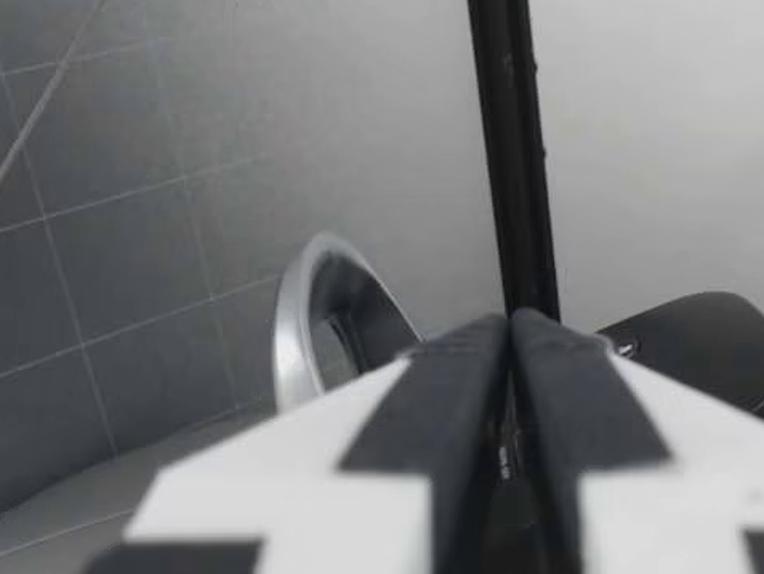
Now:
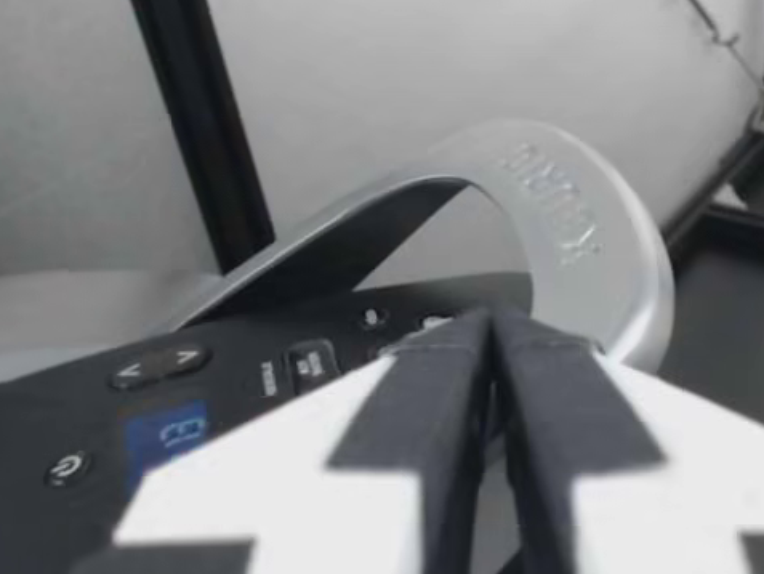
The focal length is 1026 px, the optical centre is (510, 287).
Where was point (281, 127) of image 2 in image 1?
[588, 307]
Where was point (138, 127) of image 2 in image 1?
[484, 294]
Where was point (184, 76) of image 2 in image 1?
[527, 258]
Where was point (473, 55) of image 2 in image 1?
[749, 265]
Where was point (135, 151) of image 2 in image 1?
[479, 312]
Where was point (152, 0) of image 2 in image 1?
[514, 199]
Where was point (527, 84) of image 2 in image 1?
out of view
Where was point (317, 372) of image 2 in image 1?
hidden
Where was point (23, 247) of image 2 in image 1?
hidden
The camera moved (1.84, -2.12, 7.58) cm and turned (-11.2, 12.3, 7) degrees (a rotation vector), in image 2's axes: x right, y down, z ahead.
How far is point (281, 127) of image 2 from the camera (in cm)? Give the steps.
In image 1: (588, 307)
Lens distortion: small
Corrected for the turn = (588, 307) rotated by (11.2, -12.3, -7) degrees = (355, 107)
Disparity in x = 355 - 281 = 74 px
Pixels from centre = 355 - 510 = -155 px
Depth = (focal length * move right - pixels from centre * move ahead) / disparity = (1026 * 1.84 - (-155) * 7.58) / 74 = (1887.84 - (-1174.9)) / 74 = 3062.74 / 74 = 41.4 cm
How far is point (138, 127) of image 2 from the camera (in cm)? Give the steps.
In image 1: (484, 294)
Lens distortion: small
Corrected for the turn = (484, 294) rotated by (11.2, -12.3, -7) degrees = (245, 105)
Disparity in x = 245 - 138 = 107 px
Pixels from centre = 245 - 510 = -265 px
Depth = (focal length * move right - pixels from centre * move ahead) / disparity = (1026 * 1.84 - (-265) * 7.58) / 107 = (1887.84 - (-2008.7)) / 107 = 3896.54 / 107 = 36.4 cm
